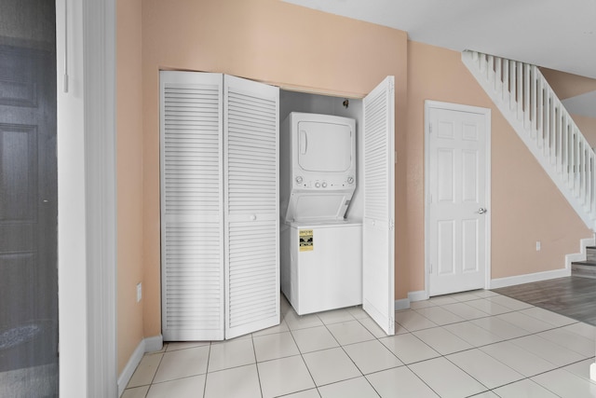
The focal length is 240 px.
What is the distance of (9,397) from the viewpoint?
0.96 meters

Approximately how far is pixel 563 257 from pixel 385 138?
3.82 metres

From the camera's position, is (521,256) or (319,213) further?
(521,256)

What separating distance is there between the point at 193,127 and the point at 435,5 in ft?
7.85

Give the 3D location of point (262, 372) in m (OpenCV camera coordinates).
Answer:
(-0.24, 1.17, 1.64)

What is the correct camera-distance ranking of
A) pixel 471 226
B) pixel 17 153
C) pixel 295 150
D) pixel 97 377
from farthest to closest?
pixel 471 226, pixel 295 150, pixel 97 377, pixel 17 153

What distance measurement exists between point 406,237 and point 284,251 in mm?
1348

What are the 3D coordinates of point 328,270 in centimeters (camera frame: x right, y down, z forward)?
(30, 72, 244)

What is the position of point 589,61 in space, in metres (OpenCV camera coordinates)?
(3.72, -1.75, 3.11)

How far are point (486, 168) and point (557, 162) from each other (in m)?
1.40

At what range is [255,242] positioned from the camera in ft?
6.95

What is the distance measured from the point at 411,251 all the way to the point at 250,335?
188 cm

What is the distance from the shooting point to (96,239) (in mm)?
1236

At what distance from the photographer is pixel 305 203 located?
261cm

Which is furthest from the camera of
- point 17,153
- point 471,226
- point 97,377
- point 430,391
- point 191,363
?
point 471,226

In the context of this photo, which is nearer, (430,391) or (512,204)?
(430,391)

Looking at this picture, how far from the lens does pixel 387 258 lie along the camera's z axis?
6.77 ft

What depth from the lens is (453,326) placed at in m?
2.22

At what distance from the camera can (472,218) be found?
9.99 feet

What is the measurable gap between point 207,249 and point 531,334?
2.86 meters

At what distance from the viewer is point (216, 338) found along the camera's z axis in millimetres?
1961

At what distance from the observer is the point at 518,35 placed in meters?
2.64
